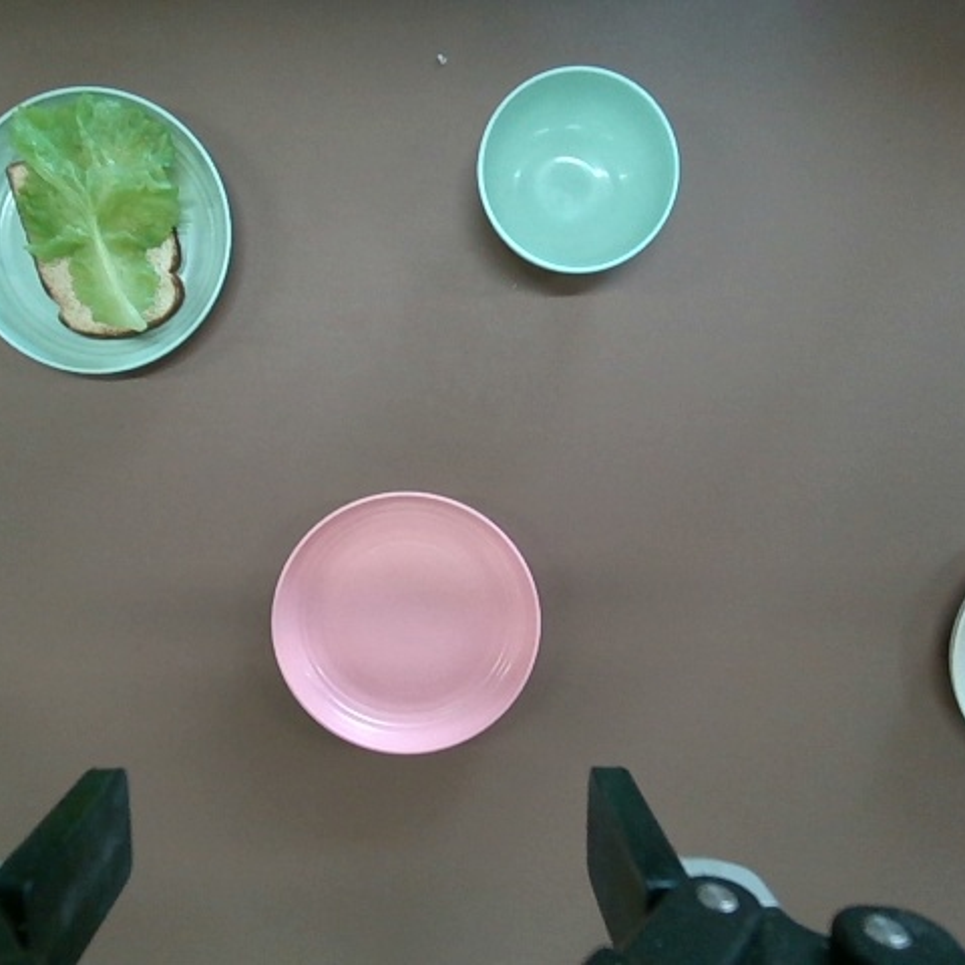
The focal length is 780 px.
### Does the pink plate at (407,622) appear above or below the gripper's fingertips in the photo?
above

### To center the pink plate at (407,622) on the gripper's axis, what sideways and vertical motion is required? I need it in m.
0.01 right and 0.08 down

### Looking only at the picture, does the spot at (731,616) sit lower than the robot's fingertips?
no

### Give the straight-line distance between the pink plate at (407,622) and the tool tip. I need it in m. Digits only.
0.43

